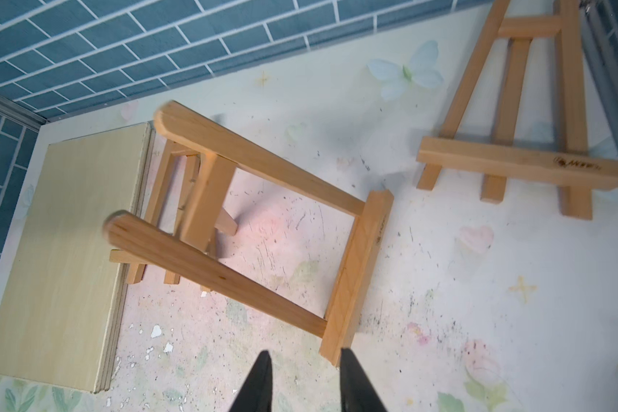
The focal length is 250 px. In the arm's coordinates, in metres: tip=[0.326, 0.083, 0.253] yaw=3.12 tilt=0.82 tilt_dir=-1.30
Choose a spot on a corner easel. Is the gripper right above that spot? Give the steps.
Corner easel: at (570, 170)
Spot straight below the gripper: (351, 326)
Gap right in the image ≈ 0.229 m
Gap up in the image ≈ 0.144 m
Image right, in the arm's axes = (cos(yaw), sin(yaw)) = (cos(3.12), sin(3.12)) = (-1.000, 0.022)
Image up, in the arm's axes = (-sin(yaw), cos(yaw)) = (-0.022, -1.000)
Move = gap right × image right + gap up × image up = 0.229 × (-1.000, 0.022) + 0.144 × (-0.022, -1.000) = (-0.232, -0.139) m
Target = tip + move = (0.326, 0.083) + (-0.232, -0.139) = (0.094, -0.056) m
Distance to move = √((-0.232)² + (-0.139)²) = 0.270 m
Lined up (within 0.02 m)? 0.270 ≥ 0.02, so no
